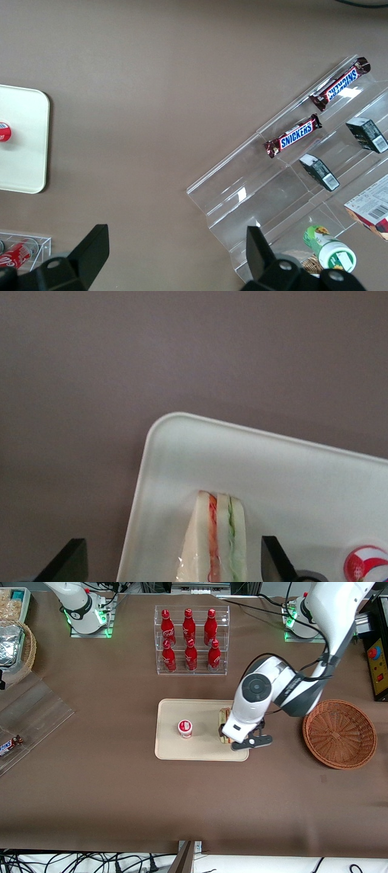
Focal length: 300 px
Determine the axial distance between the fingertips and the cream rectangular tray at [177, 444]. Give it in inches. 5.6 inches
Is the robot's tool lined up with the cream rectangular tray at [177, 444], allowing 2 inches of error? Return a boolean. true
